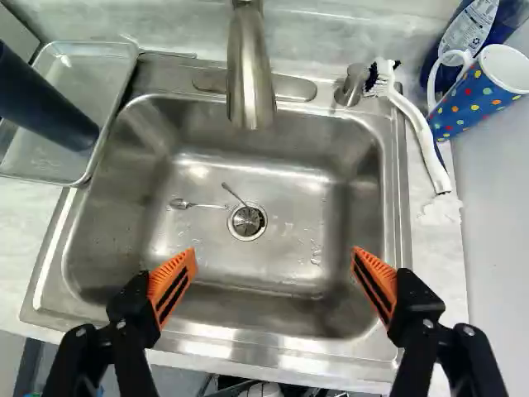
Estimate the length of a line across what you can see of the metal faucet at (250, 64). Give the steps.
Actual size ≈ 4.0 cm
Edge pixels: (227, 64), (269, 64)
Apparent size = 269 - 227 = 42 px
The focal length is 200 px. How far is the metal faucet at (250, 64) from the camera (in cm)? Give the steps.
Distance = focal length * actual size / apparent size = 200 * 4.0 / 42 = 19.0 cm
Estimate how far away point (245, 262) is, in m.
0.53
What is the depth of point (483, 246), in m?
0.29
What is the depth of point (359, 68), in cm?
35.3
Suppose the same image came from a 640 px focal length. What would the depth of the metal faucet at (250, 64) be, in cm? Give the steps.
Distance = focal length * actual size / apparent size = 640 * 4.0 / 42 = 61.0 cm
